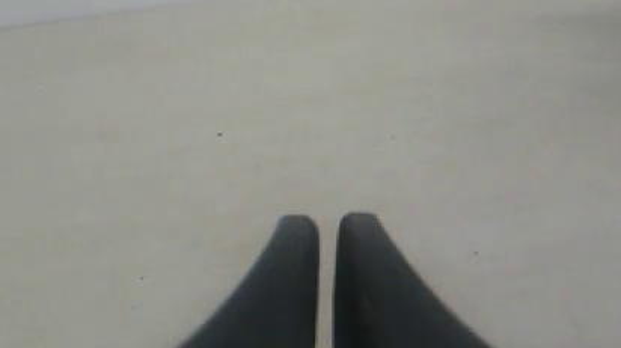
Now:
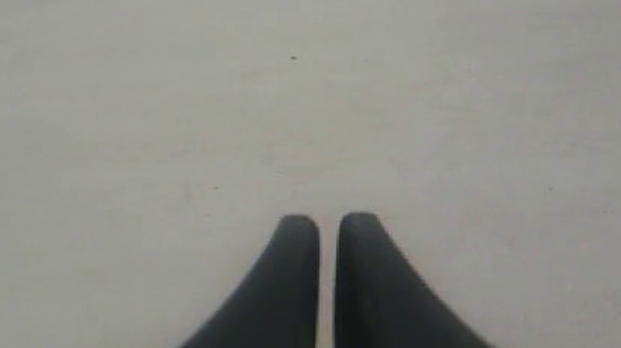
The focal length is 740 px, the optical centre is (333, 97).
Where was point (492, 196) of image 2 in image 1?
[422, 264]
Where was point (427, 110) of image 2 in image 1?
[356, 180]
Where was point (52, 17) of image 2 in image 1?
out of view
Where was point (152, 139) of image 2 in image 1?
[79, 229]
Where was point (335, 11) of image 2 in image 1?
[262, 84]
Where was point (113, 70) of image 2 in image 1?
[37, 159]
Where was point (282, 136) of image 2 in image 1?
[213, 217]
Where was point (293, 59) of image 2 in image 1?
[221, 136]
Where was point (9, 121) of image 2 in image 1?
out of view
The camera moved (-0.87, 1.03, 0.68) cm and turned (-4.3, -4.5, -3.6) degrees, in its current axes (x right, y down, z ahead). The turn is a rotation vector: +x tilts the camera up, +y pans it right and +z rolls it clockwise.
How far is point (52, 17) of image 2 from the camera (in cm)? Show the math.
Match in image 1: out of view, so can't triangulate
Depth by eye ≈ 56.2 cm
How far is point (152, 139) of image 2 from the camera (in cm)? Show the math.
Match in image 1: (79, 229)
Lens distortion: small
Corrected for the turn = (79, 229) rotated by (4.3, 4.5, 3.6) degrees = (139, 156)
Parallax in y = 156 - 139 = 17 px
Pixels from centre = 156 - 97 = 59 px
Depth = (focal length · move down - pixels from centre · move ahead) / parallax = (740 · 1.03 - 59 · 0.68) / 17 = (762.2 - 40.12) / 17 = 722.08 / 17 = 42.5 cm
